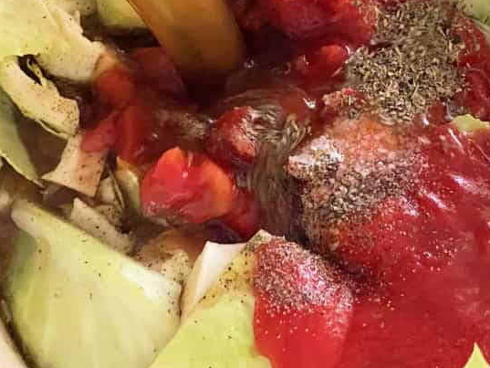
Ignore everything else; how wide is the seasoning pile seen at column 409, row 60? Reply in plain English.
The seasoning pile seen at column 409, row 60 measures 4.5 cm across.
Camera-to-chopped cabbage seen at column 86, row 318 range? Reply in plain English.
Looking through the camera, the chopped cabbage seen at column 86, row 318 is about 46.7 cm away.
